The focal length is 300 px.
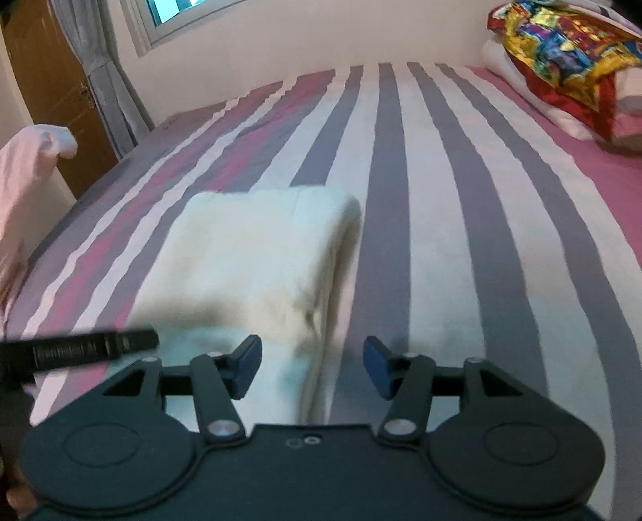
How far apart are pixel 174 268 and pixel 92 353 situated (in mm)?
155

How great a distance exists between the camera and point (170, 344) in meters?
0.228

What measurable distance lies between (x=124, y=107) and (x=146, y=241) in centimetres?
113.1

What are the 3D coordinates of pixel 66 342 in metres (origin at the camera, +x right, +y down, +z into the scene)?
(-0.129, 0.036, 0.110)

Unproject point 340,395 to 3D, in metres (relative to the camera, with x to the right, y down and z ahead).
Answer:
(0.016, 0.079, 0.179)

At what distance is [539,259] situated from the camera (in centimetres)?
20.4

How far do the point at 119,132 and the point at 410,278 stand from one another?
1439 mm

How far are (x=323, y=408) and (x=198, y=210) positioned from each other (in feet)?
0.828

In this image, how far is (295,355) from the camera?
203 millimetres

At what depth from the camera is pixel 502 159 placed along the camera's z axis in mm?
318

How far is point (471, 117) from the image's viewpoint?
42.8 cm

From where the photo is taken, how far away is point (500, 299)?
0.636ft

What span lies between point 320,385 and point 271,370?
36 mm

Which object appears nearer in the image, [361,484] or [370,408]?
[361,484]

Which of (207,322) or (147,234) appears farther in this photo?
(147,234)

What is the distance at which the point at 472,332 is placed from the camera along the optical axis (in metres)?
0.184

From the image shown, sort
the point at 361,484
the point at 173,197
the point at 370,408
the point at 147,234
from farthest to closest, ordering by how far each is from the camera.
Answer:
1. the point at 173,197
2. the point at 147,234
3. the point at 370,408
4. the point at 361,484

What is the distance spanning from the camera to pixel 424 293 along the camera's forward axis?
214 mm

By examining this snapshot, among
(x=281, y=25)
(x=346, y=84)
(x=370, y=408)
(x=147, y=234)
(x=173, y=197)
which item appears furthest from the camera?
(x=281, y=25)

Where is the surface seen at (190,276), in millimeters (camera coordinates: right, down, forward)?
(-117, 4, 262)

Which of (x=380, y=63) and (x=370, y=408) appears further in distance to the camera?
(x=380, y=63)

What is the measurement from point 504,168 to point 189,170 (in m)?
0.538

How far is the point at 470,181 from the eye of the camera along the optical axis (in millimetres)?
297
